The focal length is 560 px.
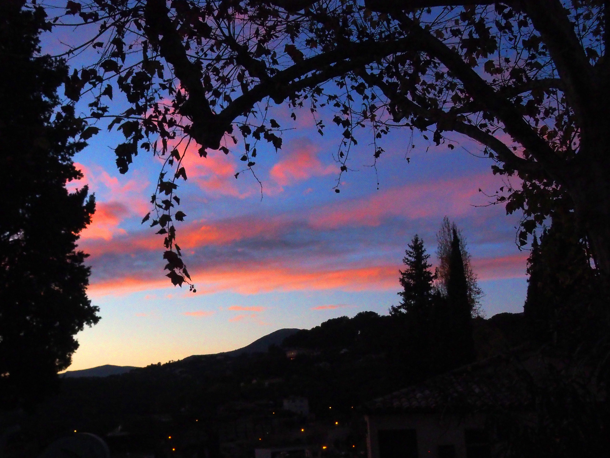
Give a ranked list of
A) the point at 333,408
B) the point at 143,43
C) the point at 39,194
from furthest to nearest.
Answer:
the point at 333,408 > the point at 39,194 > the point at 143,43

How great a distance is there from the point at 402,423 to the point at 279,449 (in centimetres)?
705

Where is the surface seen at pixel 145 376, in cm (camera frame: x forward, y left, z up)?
(3387, 974, -899)

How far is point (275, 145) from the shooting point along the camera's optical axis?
6355 mm

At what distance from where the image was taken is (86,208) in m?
15.7

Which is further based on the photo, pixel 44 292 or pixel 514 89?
pixel 44 292

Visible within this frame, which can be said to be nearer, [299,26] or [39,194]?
[299,26]

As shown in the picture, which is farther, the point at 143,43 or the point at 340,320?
the point at 340,320

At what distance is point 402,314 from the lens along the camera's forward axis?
38442 millimetres

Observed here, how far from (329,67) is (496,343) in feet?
9.88

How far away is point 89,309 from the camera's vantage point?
1654cm

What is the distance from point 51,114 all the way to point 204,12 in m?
9.29

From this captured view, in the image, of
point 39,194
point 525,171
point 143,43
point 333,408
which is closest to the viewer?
point 525,171

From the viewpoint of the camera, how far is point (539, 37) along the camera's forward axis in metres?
6.95

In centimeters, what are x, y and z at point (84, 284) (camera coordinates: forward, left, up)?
(1606, 640, -162)

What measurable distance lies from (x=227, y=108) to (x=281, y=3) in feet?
3.78

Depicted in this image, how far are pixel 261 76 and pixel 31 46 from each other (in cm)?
1002

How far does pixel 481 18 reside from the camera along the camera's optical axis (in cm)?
646

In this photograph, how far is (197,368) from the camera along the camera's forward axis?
38.9m

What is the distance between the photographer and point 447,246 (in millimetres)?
39825

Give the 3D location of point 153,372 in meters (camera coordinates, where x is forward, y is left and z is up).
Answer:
(35.40, 9.66, -9.12)

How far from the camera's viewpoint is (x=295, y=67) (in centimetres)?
525

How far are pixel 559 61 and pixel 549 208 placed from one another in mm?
4527
